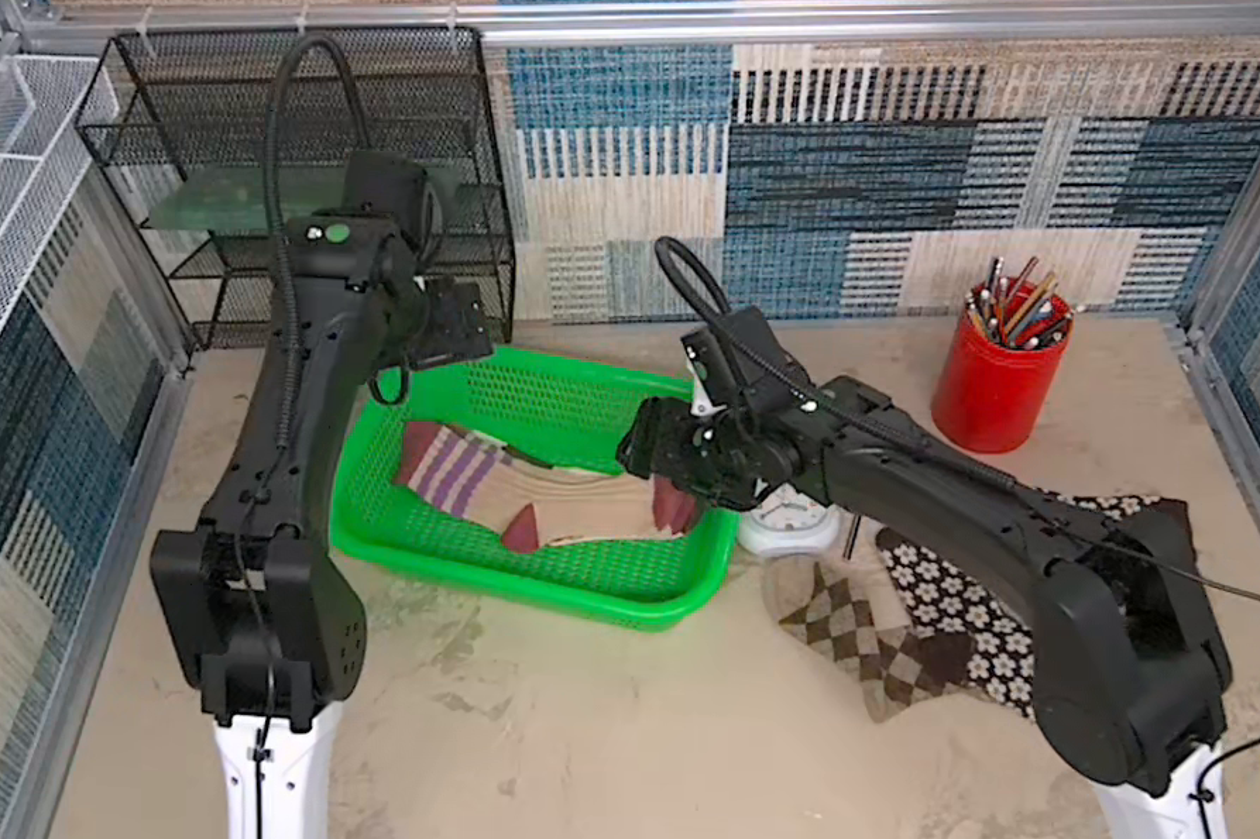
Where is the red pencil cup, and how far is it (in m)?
(996, 374), 1.036 m
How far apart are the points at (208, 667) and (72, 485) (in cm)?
54.7
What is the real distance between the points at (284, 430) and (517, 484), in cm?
45.6
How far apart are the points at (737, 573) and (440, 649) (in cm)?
28.8
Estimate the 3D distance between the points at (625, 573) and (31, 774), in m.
0.56
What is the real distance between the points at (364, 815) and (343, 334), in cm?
43.8
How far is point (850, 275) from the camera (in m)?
1.23
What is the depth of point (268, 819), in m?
0.63
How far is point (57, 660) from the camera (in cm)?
101.9
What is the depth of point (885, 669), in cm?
94.8
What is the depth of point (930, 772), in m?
0.90
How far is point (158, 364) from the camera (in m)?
1.25
